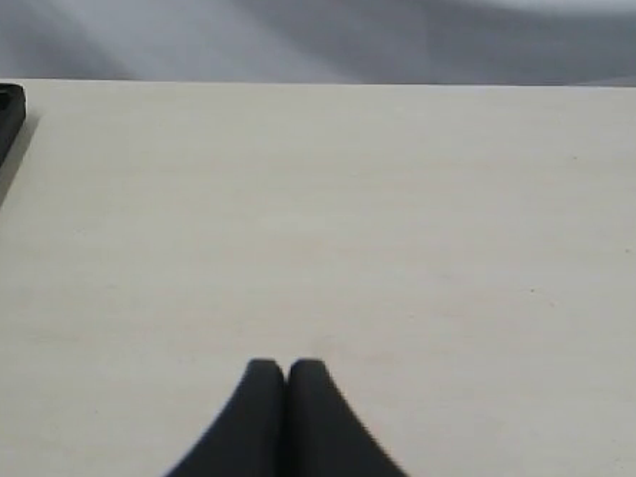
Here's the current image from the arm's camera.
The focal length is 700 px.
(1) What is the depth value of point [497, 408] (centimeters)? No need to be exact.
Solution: about 34 centimeters
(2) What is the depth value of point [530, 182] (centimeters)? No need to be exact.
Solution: about 52 centimeters
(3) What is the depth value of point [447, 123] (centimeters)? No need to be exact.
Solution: about 60 centimeters
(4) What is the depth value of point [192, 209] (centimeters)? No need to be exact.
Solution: about 46 centimeters
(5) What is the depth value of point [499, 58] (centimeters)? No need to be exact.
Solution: about 88 centimeters
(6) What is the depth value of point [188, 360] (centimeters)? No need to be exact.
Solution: about 35 centimeters
